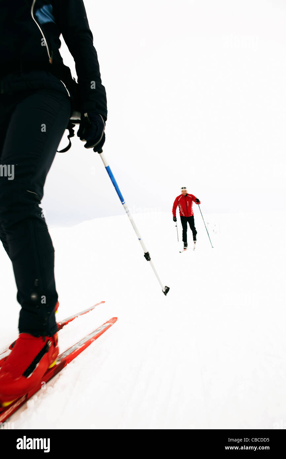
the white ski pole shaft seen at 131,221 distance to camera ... 160.5 centimeters
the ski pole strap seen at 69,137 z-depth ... 117.0 centimeters
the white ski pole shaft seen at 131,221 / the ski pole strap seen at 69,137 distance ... 64.8 centimeters
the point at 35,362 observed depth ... 81.8 centimeters
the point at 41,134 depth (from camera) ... 88.5 centimeters
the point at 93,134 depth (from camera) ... 106.9 centimeters
